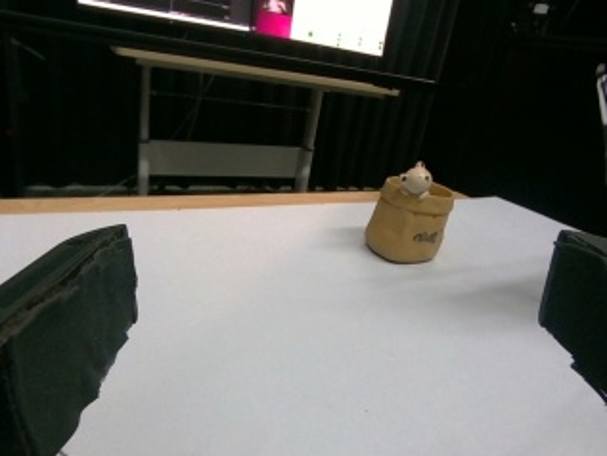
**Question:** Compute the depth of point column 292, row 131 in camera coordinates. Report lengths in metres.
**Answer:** 2.148 metres

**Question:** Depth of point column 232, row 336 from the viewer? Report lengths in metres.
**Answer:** 0.279 metres

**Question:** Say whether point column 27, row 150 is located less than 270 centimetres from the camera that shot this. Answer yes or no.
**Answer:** Yes

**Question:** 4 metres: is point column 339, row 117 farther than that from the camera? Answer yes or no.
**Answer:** No

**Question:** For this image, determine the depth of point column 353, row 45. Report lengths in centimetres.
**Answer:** 190.0 centimetres

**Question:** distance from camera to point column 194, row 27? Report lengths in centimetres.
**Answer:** 155.8 centimetres

